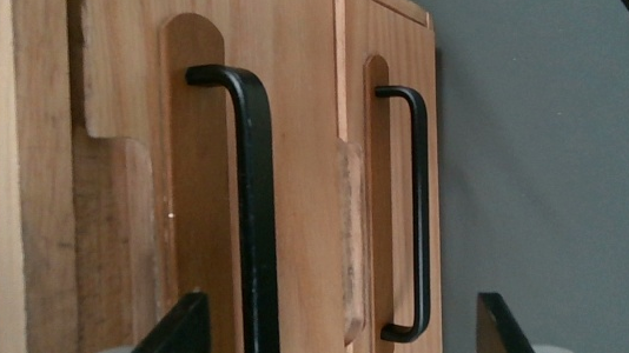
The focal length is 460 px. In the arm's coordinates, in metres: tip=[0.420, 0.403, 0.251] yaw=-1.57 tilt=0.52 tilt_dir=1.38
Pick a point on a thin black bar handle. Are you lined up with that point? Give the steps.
Thin black bar handle: pixel (399, 333)
Going straight down, the gripper lands at: (511, 194)
Offset right in the picture: about -0.044 m
Offset up in the picture: about -0.077 m
Picture right, in the arm's axes = (cos(yaw), sin(yaw)) = (cos(-1.57), sin(-1.57)) = (0.001, -1.000)
Picture up, in the arm's axes = (-sin(yaw), cos(yaw)) = (1.000, 0.001)
Move = offset right * picture right + offset up * picture up = -0.044 * (0.001, -1.000) + (-0.077) * (1.000, 0.001) = (-0.077, 0.044) m
New position = tip + move = (0.420, 0.403) + (-0.077, 0.044) = (0.343, 0.447) m
Distance to move = sqrt((-0.077)^2 + 0.044^2) = 0.089 m
Lined up (within 0.02 m)? 0.089 >= 0.02, so no
